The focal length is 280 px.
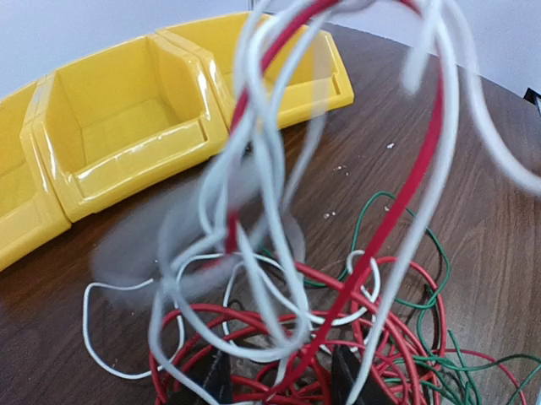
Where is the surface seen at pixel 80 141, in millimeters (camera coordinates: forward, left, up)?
(228, 192, 68)

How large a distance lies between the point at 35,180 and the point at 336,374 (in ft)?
0.624

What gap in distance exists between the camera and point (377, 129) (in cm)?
25.0

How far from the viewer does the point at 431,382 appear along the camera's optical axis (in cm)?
11.1

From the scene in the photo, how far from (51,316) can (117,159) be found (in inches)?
4.34

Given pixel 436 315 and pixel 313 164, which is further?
pixel 313 164

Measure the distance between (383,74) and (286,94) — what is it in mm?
216

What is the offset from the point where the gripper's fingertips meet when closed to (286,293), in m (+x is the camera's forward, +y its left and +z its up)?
(0.055, -0.003, 0.009)

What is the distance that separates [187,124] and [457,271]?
0.657 ft

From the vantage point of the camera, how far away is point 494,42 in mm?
358

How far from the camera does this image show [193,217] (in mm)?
184

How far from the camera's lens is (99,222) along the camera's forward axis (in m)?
0.181

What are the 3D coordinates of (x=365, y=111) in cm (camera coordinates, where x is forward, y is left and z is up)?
(27.1, -9.0, 10.2)

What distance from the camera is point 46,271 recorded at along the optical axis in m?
0.152

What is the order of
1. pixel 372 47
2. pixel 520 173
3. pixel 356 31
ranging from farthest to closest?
pixel 356 31
pixel 372 47
pixel 520 173

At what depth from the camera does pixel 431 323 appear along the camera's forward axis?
5.32 inches

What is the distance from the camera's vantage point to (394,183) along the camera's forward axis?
0.204m

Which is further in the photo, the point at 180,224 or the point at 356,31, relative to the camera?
the point at 356,31

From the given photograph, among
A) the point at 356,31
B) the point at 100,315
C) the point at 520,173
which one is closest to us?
the point at 100,315

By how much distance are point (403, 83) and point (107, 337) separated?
15.94 inches

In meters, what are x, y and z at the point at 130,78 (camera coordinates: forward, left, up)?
(0.253, 0.156, 0.142)

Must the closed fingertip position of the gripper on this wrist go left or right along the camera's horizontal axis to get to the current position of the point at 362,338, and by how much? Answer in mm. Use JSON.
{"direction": "right", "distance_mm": 41}

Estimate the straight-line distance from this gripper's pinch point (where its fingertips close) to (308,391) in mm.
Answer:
33

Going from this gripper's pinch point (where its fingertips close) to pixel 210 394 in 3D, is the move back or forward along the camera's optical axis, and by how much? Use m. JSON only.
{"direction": "back", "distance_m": 0.024}

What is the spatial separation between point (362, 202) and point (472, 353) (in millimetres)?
123

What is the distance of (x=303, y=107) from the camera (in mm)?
209

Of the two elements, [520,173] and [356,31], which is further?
[356,31]
